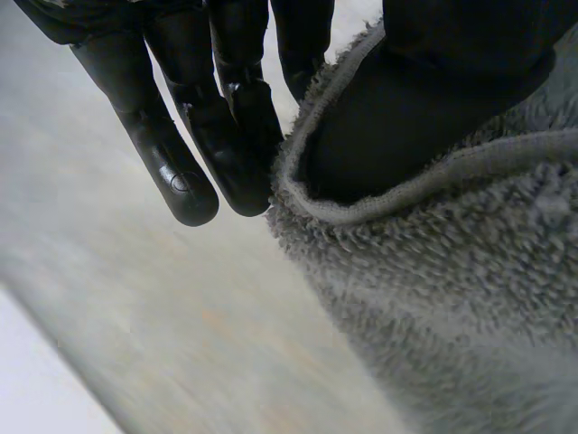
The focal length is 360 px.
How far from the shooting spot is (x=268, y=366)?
0.54 m

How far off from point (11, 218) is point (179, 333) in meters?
0.47

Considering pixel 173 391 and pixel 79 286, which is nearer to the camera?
pixel 173 391

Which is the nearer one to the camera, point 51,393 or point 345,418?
point 345,418

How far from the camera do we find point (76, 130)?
2.483 feet

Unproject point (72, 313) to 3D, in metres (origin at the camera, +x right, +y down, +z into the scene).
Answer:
(-0.397, 0.170, 0.642)

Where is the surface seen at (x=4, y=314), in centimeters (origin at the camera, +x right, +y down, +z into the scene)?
(-54.5, 18.0, 67.0)

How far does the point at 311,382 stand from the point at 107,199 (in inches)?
19.97

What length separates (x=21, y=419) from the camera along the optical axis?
0.61 metres

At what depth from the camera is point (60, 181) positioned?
0.73 m

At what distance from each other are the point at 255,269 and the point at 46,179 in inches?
19.92

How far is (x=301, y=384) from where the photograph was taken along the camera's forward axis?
0.52 metres

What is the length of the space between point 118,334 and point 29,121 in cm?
54.7

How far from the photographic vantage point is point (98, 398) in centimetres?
58.9

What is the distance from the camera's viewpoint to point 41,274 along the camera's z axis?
68.1 cm

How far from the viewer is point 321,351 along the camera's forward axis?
0.53m

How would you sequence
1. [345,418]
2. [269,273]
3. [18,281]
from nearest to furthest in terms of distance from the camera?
[345,418] < [269,273] < [18,281]

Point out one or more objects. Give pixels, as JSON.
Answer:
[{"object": "towel", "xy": [452, 298]}]
